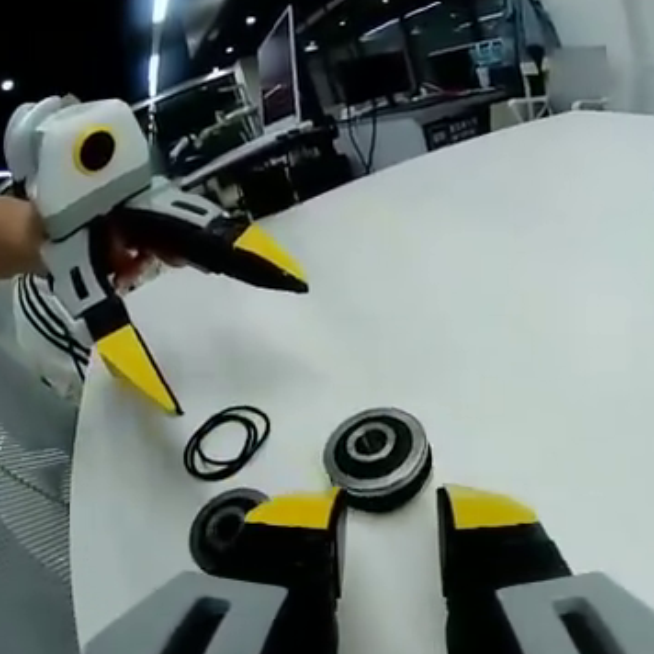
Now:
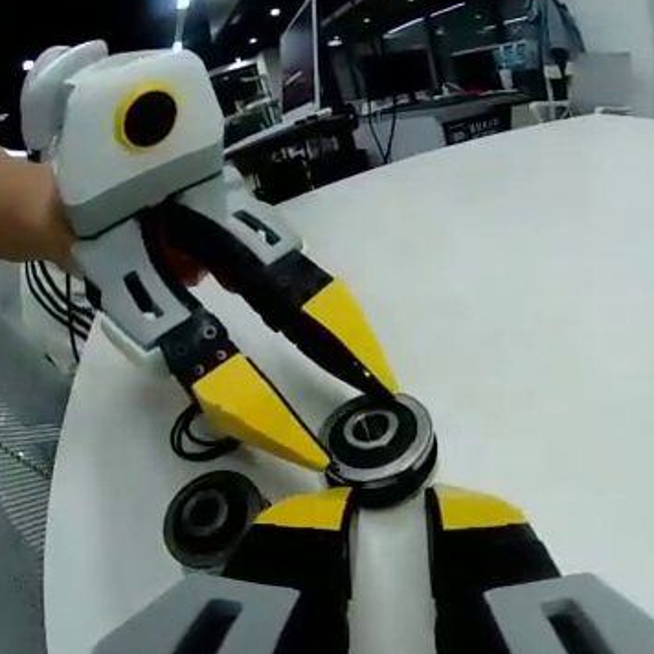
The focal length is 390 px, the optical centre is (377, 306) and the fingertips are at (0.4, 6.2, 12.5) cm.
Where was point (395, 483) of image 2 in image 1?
[395, 491]
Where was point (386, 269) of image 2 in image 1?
[372, 283]
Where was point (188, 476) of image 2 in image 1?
[207, 495]
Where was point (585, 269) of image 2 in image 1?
[565, 276]
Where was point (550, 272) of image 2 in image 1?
[531, 281]
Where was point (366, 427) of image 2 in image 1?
[366, 441]
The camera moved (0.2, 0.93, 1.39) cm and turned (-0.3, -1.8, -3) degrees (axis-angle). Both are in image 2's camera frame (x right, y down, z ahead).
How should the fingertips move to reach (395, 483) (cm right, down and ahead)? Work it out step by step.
Match in image 1: (395, 491)
Lens distortion: too large to triangulate
Estimated depth ~ 11.6 cm
Right of the camera ~ 0.6 cm
Down from the camera ~ 5.7 cm
From the fingertips = (right, down, depth) - fingertips = (0.6, 5.7, 11.6) - (0.4, 6.2, 12.5) = (0.2, -0.5, -0.9) cm
Would the fingertips close on that exact spot? yes
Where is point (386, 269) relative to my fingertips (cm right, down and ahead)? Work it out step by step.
Match in image 1: (372, 283)
Lens distortion: too large to triangulate
Estimated depth ~ 28.0 cm
Right of the camera = (x - centre x) * depth / focal length = (386 - 377) * 28.0 / 390 = 0.6 cm
Down from the camera = (y - centre y) * depth / focal length = (269 - 306) * 28.0 / 390 = -2.7 cm
From the fingertips = (right, down, depth) - fingertips = (0.6, -2.7, 28.0) - (0.4, 6.2, 12.5) = (0.2, -8.9, 15.5) cm
Would the fingertips close on that exact spot? no
